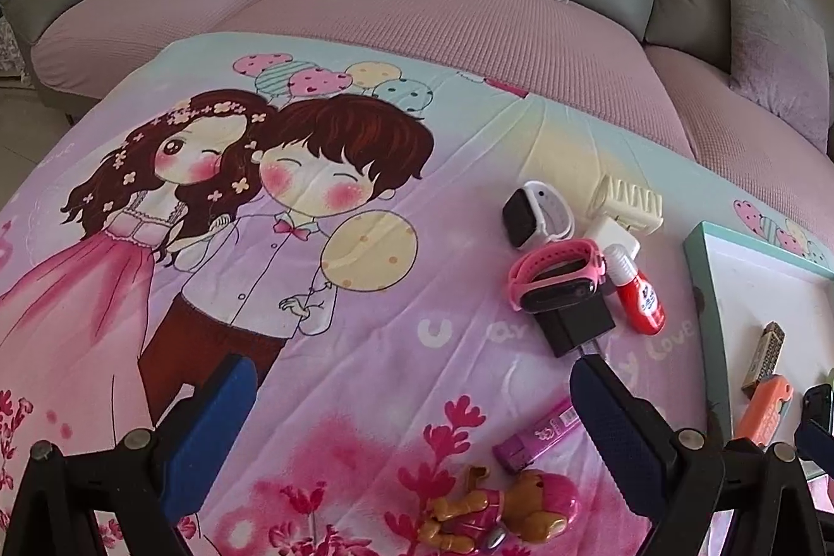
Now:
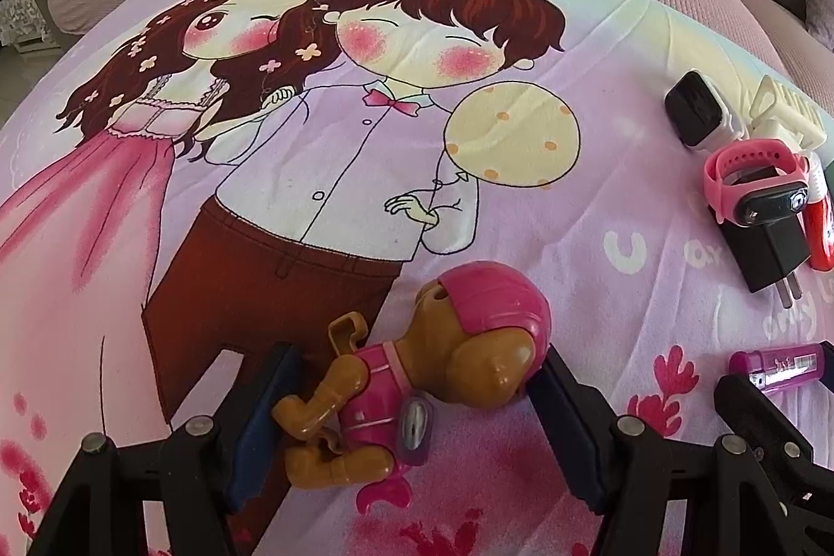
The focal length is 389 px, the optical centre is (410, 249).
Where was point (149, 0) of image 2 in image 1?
[126, 107]
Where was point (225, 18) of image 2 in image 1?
[183, 146]
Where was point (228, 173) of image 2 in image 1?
[188, 278]
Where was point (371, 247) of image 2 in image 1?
[269, 329]
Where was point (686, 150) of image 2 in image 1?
[512, 249]
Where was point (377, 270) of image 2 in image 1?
[272, 343]
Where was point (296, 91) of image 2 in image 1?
[231, 218]
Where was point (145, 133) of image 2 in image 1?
[132, 240]
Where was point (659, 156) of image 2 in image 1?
[482, 258]
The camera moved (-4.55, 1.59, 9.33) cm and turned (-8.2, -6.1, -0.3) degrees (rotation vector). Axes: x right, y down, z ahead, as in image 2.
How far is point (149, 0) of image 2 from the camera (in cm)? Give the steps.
Same point in image 1: (126, 107)
Lens distortion: too large to triangulate
Estimated depth ≈ 22.4 cm
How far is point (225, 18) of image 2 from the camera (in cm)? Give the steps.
Same point in image 1: (183, 146)
Lens distortion: too large to triangulate
Estimated depth ≈ 19.2 cm
